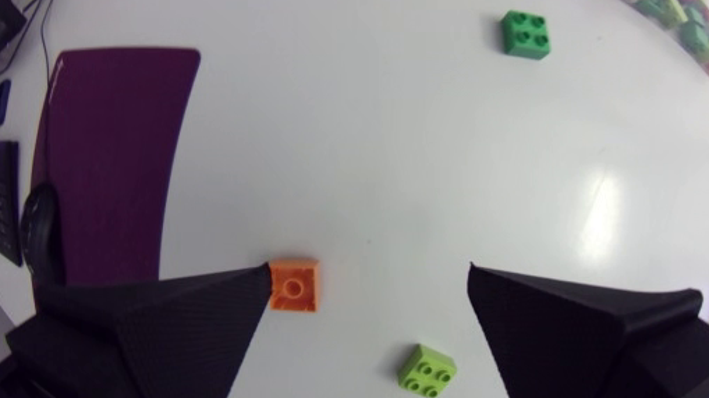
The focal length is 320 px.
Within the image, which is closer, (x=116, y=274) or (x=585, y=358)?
(x=585, y=358)

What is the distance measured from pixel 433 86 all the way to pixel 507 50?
0.067m

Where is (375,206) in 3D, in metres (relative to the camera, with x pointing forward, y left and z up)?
(0.211, -0.014, -0.005)

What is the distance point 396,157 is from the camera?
20.9cm

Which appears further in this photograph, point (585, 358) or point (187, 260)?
point (187, 260)

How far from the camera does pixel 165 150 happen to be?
218 mm

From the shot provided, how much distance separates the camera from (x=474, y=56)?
0.664ft

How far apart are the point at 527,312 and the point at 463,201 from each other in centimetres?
14.0

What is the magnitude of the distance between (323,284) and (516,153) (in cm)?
16.6

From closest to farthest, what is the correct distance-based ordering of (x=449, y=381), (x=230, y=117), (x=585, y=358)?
(x=585, y=358) < (x=449, y=381) < (x=230, y=117)

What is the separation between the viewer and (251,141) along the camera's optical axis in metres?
0.215

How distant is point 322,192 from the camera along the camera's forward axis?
0.213 m

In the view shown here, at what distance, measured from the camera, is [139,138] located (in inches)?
8.62

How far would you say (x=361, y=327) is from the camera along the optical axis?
21.5cm

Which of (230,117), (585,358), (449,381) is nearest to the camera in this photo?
(585,358)

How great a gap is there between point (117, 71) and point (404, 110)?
0.875 feet

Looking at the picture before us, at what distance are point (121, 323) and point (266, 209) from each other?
0.174m

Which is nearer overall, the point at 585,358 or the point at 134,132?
the point at 585,358

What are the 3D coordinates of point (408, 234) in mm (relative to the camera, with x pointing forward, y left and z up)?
(210, -37, -24)

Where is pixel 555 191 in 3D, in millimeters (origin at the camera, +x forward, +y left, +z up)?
(203, -150, 5)

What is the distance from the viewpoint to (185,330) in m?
0.064

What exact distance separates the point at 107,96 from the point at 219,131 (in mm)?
142

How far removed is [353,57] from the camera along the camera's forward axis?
0.208 m
